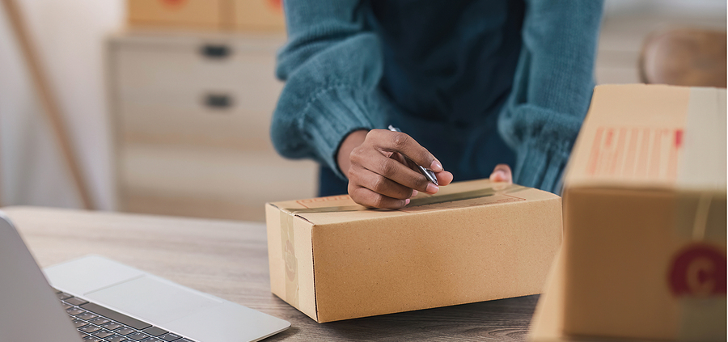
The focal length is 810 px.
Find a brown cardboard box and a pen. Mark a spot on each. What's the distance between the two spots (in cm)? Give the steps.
Brown cardboard box: pixel (411, 250), depth ≈ 85.0 cm
Pen: pixel (420, 167), depth ≈ 89.4 cm
Offset in the image plane ≈ 8.7 cm
Depth offset = 89.4 − 85.0 = 4.4 cm
Total distance = √(offset in the image plane² + depth offset²) = √(8.7² + 4.4²) = 9.7 cm
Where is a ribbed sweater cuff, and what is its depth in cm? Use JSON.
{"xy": [335, 120], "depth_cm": 105.6}
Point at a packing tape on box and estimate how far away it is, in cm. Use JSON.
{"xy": [414, 201], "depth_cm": 89.8}
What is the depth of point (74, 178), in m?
3.055
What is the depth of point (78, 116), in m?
3.132
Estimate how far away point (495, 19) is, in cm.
129.7
